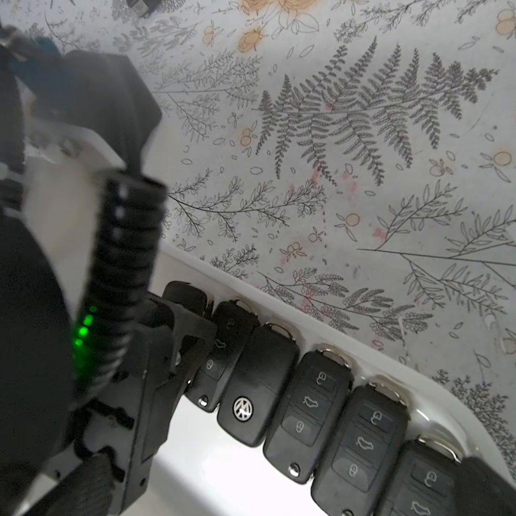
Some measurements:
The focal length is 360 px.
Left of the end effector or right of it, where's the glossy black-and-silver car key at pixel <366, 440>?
Right.
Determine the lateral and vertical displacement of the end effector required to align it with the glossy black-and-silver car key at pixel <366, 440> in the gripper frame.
1.7in to the right / 2.6in down.
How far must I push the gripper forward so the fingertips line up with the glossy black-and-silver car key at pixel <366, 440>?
2.6in.
